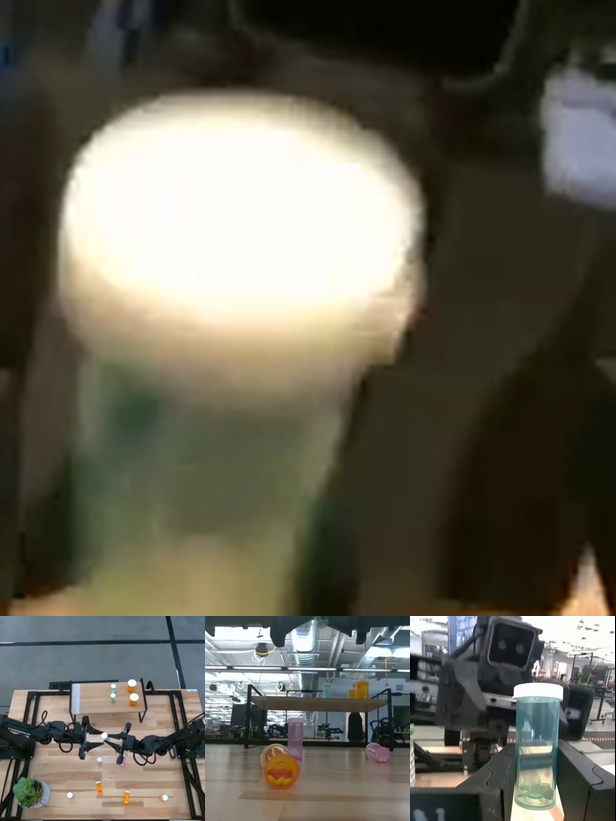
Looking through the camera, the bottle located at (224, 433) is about 107 mm away.
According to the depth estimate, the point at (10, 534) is 99 mm from the camera.
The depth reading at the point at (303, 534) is 121 mm.
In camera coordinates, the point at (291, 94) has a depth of 200 mm.
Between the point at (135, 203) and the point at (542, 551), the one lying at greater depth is the point at (542, 551).
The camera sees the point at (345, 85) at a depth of 202 mm.
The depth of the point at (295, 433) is 109 mm.
